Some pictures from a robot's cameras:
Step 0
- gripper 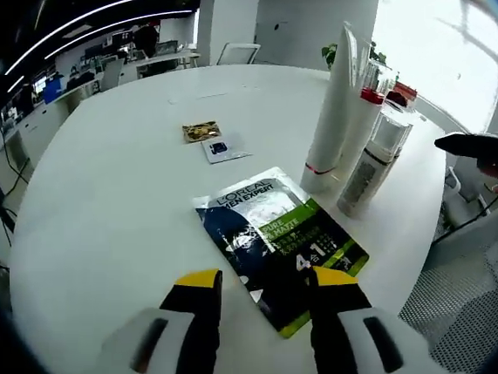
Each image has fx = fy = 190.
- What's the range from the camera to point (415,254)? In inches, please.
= 5.8
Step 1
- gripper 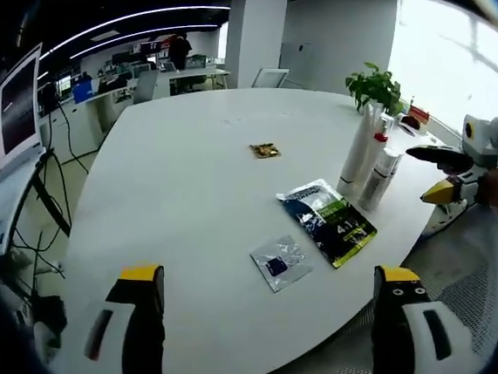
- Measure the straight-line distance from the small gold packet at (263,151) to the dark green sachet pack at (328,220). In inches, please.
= 9.3
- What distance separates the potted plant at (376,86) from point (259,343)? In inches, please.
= 45.7
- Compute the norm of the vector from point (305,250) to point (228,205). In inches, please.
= 5.6
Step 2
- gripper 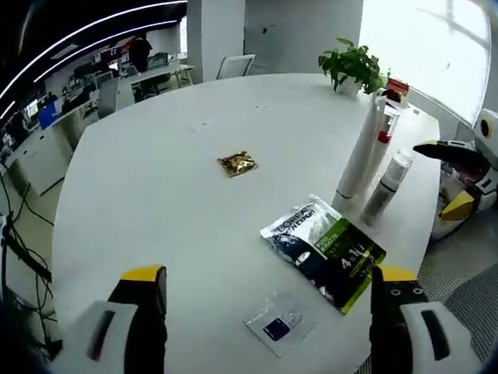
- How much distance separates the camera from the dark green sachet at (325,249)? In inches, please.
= 8.8
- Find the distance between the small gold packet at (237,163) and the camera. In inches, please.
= 14.3
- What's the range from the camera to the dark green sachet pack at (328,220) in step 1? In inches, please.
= 11.0
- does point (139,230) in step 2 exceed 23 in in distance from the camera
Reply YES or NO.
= NO
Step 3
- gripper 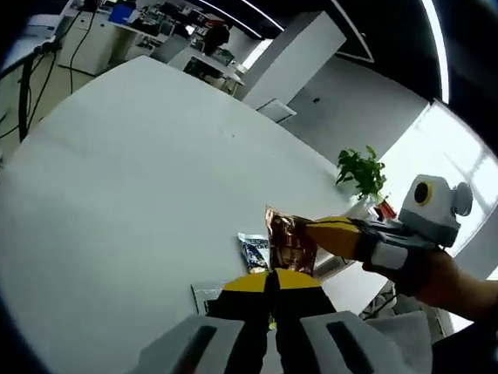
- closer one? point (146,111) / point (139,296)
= point (139,296)
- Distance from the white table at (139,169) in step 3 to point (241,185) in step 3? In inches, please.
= 8.7
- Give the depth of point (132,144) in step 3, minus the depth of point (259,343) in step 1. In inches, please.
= 5.2
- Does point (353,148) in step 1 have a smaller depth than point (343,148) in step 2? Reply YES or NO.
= YES
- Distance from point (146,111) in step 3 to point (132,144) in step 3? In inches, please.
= 5.9
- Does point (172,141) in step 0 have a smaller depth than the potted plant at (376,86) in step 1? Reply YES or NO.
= YES
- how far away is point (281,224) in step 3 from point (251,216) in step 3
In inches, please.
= 8.0
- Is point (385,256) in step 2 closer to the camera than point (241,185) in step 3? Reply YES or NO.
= YES
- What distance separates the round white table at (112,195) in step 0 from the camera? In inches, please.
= 7.7
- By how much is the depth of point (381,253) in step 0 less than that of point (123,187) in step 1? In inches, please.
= 6.6
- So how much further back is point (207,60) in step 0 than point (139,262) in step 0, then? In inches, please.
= 82.5
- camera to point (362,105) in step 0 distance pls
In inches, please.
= 6.2
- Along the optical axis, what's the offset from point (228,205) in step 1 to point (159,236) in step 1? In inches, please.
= -2.1
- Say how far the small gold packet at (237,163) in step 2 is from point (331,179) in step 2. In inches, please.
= 7.4
